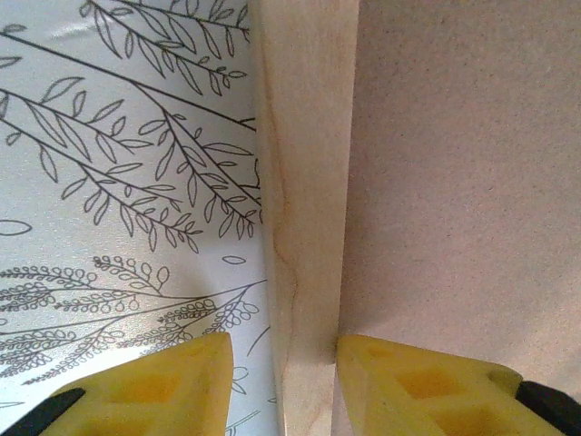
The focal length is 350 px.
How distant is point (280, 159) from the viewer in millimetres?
65

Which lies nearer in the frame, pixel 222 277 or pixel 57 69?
pixel 57 69

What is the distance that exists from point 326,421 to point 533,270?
8.0 cm

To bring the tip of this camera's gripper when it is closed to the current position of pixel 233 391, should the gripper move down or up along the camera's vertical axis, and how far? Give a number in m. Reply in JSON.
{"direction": "down", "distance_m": 0.022}

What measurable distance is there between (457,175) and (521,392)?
0.154 ft

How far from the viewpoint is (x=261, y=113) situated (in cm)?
6.5

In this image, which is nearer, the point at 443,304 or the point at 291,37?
the point at 291,37

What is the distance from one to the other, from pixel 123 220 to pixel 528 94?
9.3 cm

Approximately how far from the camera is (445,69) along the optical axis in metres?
0.071

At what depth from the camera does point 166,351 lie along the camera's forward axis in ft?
0.259

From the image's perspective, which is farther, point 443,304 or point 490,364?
point 443,304

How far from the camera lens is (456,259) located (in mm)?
99

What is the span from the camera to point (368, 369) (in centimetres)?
7.6

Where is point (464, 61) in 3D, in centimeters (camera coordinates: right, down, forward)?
(3.4, -3.2, 7.1)

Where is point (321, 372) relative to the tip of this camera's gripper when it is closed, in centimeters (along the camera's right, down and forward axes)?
(0.6, 0.9, 0.5)

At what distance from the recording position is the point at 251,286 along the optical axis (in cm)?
9.4

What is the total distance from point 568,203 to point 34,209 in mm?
131

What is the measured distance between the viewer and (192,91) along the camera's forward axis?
0.067 meters

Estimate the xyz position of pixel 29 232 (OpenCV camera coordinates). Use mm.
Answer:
(-55, 3, 73)

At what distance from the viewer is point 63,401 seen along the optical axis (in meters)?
0.060

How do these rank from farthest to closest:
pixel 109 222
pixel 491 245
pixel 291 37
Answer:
pixel 491 245 > pixel 109 222 > pixel 291 37

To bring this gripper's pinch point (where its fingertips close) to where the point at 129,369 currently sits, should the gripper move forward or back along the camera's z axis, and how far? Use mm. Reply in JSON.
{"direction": "back", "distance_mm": 23}

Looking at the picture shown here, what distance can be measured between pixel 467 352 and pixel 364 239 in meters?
0.069

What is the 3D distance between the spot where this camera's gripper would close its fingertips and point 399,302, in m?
0.032

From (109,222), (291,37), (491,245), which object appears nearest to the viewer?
(291,37)

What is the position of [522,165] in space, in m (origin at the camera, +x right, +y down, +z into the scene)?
(0.057, -0.013, 0.087)
